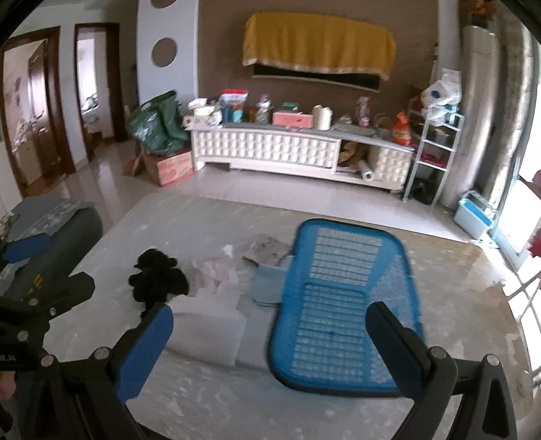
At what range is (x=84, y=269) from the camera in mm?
379

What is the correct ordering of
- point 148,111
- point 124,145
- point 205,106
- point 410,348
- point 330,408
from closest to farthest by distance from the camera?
point 410,348 < point 330,408 < point 148,111 < point 205,106 < point 124,145

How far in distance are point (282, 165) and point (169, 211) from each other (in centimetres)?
119.5

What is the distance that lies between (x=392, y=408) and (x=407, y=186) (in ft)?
5.451

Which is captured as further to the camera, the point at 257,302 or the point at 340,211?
the point at 340,211

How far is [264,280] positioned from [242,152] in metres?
1.409

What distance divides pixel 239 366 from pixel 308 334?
0.368 feet

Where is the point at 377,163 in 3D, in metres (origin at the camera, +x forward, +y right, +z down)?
(1.528, 0.790, -0.431)

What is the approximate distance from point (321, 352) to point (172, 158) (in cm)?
159.7

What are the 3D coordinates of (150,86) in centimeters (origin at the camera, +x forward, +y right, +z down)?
(168.5, -112.8, -129.7)

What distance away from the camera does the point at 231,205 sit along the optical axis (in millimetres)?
602

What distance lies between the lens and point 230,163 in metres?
1.721

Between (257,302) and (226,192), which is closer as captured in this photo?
(257,302)

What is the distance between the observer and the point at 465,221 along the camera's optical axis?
1277 millimetres

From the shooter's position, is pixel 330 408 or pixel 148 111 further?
pixel 148 111

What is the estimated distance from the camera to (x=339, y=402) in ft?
0.726

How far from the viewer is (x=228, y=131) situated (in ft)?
5.112

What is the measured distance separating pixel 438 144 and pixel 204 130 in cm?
169.7

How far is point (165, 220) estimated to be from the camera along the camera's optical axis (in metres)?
0.536

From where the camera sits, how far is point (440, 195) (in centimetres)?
149.8

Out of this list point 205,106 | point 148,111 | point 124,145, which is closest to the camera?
point 148,111

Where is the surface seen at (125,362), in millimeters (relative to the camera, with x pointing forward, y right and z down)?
(54, -49, 47)

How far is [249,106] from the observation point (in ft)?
5.183
